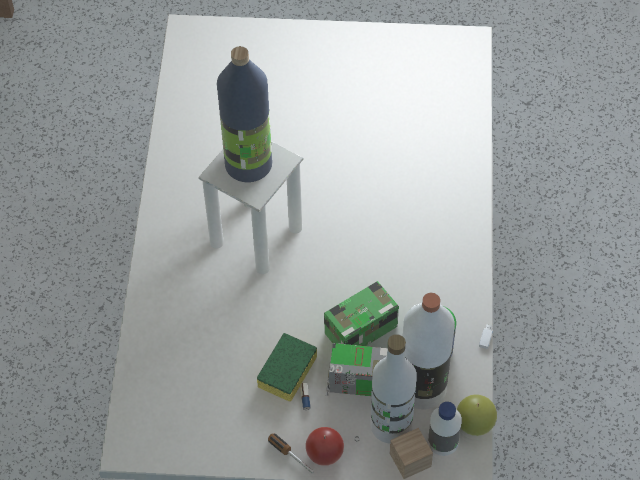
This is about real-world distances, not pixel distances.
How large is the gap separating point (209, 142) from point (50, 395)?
2.908 feet

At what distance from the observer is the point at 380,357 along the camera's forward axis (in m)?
2.783

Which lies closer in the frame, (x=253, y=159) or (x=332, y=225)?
(x=253, y=159)

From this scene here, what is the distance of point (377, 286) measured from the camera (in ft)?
9.407

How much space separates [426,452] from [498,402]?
39.03 inches

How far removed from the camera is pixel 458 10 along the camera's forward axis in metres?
4.353

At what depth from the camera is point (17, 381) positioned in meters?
3.707

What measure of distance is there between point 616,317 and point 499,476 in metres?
0.530

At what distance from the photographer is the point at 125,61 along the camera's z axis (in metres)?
4.260

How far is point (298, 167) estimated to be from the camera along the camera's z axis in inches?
112.31

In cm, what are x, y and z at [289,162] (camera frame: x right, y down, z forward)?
(-5.6, -14.3, 284.2)

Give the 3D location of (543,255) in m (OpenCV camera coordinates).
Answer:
(0.566, 0.039, 3.893)

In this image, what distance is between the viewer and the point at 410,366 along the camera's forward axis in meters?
2.618

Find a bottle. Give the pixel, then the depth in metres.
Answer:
[444,429], 2.681 metres

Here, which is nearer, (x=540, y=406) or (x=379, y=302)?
(x=379, y=302)

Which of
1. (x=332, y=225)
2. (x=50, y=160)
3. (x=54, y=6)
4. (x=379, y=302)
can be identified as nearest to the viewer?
(x=379, y=302)

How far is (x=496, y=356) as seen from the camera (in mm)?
3733

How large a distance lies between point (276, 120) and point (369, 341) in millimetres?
564
